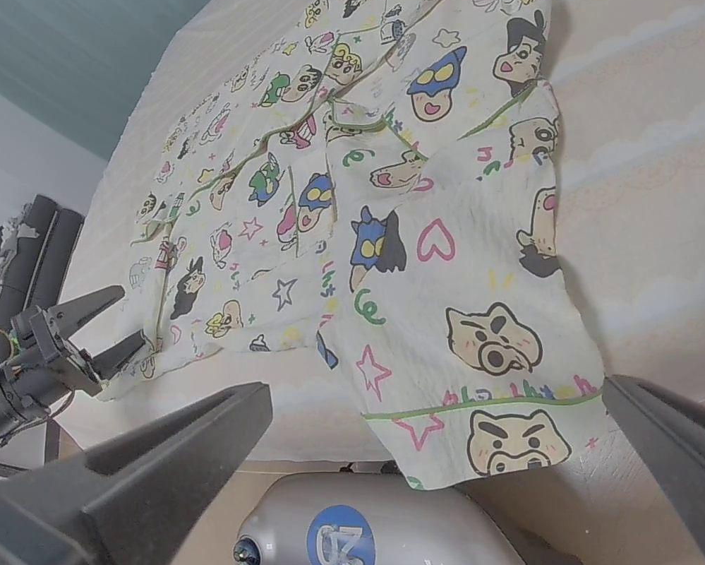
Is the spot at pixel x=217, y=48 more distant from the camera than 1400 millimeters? nope
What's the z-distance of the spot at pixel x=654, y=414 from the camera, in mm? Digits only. 64
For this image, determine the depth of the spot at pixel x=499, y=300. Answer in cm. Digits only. 15.1
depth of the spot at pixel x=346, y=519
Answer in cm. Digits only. 39.0
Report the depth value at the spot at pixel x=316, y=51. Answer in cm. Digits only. 36.2
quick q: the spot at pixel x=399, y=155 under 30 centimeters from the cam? yep
